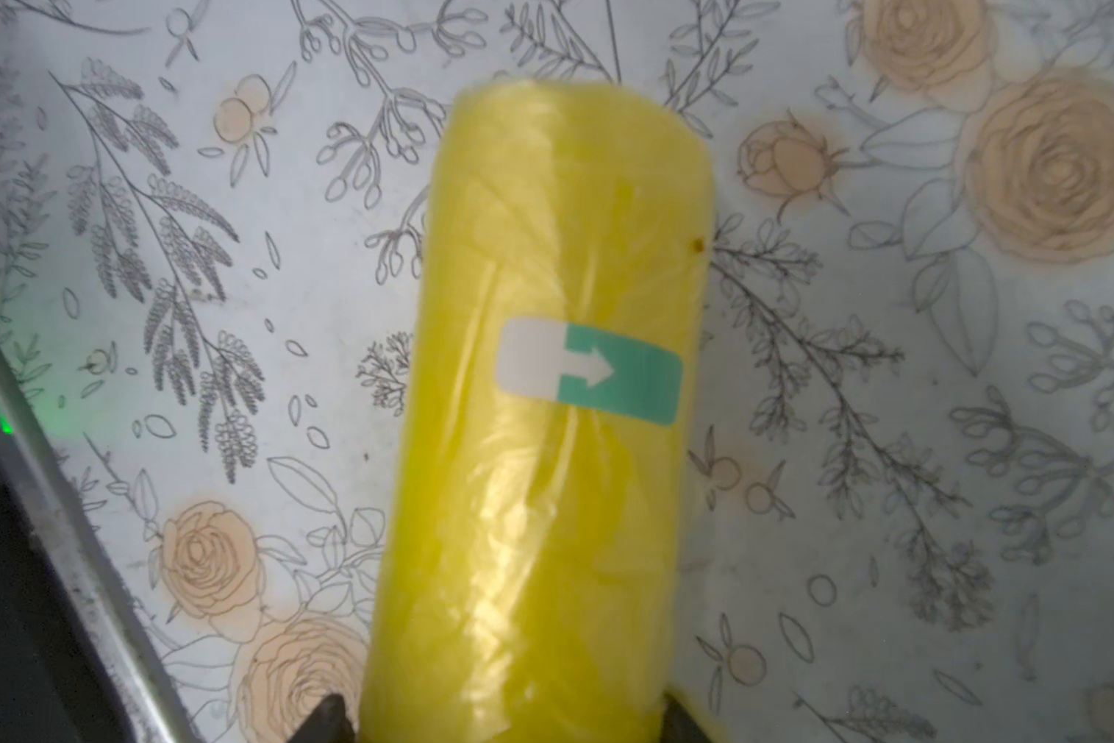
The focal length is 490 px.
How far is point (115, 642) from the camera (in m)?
0.13
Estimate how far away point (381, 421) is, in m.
0.12
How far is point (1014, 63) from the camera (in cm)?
10.7
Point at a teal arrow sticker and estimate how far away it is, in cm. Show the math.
Pixel: (593, 371)
Endpoints: (498, 349), (680, 388)
Span in the image = √((680 - 498)² + (388 - 349)²) = 186 px
True span ≈ 2.8 cm
Depth = focal length × true span / span in the image = 490 × 2.8 / 186 = 7.4 cm
